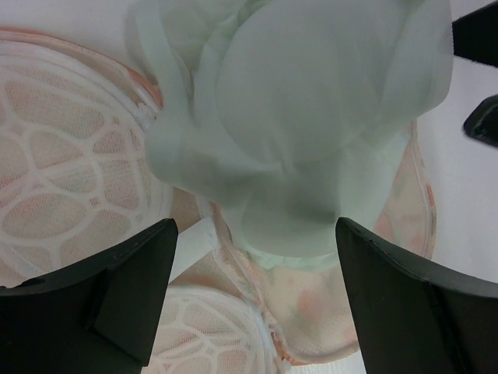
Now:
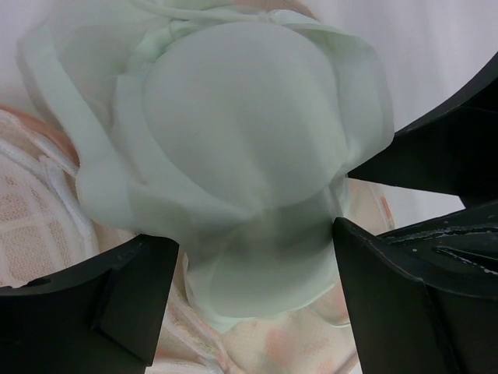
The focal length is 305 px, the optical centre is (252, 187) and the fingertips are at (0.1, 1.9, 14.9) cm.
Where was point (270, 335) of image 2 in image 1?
[303, 294]
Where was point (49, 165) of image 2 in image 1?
[145, 111]
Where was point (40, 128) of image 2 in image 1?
[141, 80]
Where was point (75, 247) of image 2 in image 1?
[154, 181]
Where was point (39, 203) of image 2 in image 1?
[133, 142]
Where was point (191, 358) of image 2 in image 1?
[235, 294]
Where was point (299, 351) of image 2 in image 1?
[328, 312]
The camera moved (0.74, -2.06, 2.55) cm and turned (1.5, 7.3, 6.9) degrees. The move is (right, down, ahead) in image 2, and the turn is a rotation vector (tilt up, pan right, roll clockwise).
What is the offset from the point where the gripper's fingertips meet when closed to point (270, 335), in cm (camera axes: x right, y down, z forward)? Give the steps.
Match in image 1: (303, 294)
Lens distortion: small
With the camera's turn undone = (303, 294) rotated by (-1.5, -7.3, -6.9) degrees = (277, 297)
Disparity in y = 297 - 335 = -38 px
Pixels from centre = 297 - 187 = 110 px
Depth = (focal length × move down - pixels from centre × move ahead) / disparity = (305 × (-2.06) - 110 × 2.55) / (-38) = (-628.3 - 280.5) / (-38) = -908.8 / (-38) = 23.9 cm
Right of the camera = (x - centre x) × depth / focal length = (270 - 252) × 23.9 / 305 = 1.4 cm
Down from the camera = (y - centre y) × depth / focal length = (335 - 187) × 23.9 / 305 = 11.6 cm
Offset = (right, down, depth) - fingertips = (1.4, 11.6, 23.9) - (0.1, 1.9, 14.9) = (1.3, 9.7, 9.0) cm
Between the fingers? no
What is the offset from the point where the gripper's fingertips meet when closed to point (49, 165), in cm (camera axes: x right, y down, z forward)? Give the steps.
Match in image 1: (145, 111)
Lens distortion: small
With the camera's turn undone = (145, 111) rotated by (-1.5, -7.3, -6.9) degrees = (91, 132)
Disparity in x = 91 - 49 = 42 px
Pixels from centre = 91 - 252 = -161 px
Depth = (focal length × move right - pixels from centre × move ahead) / disparity = (305 × 0.74 - (-161) × 2.55) / 42 = (225.7 - (-410.55)) / 42 = 636.25 / 42 = 15.1 cm
Right of the camera ≈ -10.2 cm
Down from the camera ≈ -1.1 cm
Offset = (right, down, depth) - fingertips = (-10.2, -1.1, 15.1) - (0.1, 1.9, 14.9) = (-10.3, -3.0, 0.2) cm
Between the fingers? no
